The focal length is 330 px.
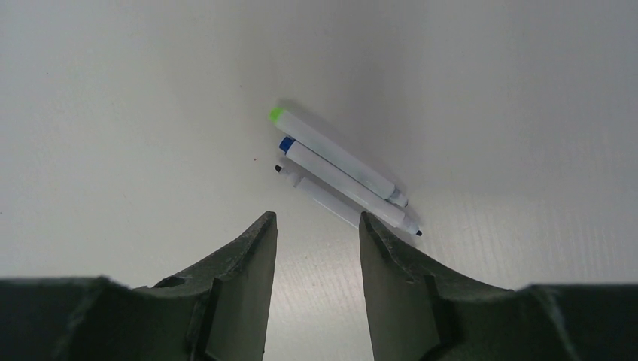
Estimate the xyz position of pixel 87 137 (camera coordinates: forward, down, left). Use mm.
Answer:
(199, -27, 145)

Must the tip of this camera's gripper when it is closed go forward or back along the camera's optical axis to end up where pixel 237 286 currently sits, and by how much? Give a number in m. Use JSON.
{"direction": "back", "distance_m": 0.077}

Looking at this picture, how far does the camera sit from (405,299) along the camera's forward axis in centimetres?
6.5

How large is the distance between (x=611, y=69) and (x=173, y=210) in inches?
9.05

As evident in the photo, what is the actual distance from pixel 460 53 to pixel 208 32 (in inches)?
4.94

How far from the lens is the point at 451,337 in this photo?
51mm

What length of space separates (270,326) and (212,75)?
15.1cm

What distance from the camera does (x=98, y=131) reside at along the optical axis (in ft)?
0.64

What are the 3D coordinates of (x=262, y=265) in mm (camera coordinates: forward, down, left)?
(103, 27, 19)

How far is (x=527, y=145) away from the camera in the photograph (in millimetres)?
148

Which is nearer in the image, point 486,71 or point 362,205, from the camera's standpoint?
point 486,71

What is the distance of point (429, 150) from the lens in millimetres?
157

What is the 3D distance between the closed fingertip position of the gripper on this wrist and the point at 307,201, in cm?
2.9

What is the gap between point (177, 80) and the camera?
0.18m

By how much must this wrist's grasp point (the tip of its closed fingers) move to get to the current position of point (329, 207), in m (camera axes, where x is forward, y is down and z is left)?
(0.024, -0.002, -0.006)

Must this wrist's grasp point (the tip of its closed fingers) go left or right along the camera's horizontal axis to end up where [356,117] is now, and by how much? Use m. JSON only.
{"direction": "right", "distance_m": 0.019}

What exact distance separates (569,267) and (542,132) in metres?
0.07

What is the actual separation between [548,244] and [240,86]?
0.568 feet

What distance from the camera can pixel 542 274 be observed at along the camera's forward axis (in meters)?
0.16

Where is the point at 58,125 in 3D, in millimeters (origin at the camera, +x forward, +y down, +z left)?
(202, -35, 166)

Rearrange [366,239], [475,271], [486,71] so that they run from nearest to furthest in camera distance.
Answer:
[366,239] < [486,71] < [475,271]

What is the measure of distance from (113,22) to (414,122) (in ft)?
0.56

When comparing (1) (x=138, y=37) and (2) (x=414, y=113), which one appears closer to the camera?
(2) (x=414, y=113)

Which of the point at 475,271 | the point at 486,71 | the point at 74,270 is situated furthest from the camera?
the point at 74,270

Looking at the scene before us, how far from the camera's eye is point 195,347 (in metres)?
0.06

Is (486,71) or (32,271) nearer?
(486,71)

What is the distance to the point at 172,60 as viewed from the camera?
0.576 ft
